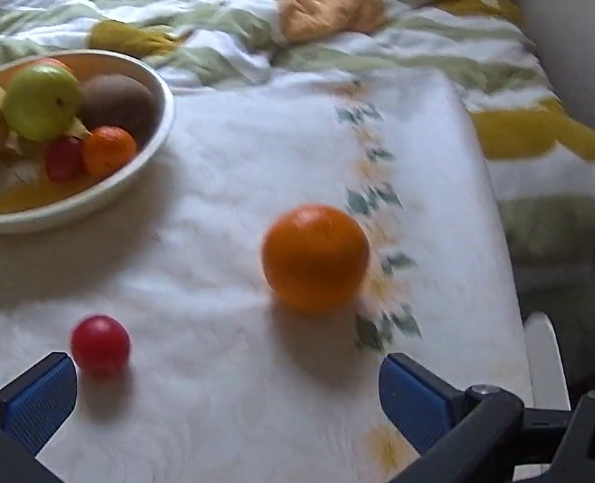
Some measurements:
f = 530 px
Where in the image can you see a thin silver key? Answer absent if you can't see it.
absent

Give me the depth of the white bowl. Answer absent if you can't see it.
around 273 mm

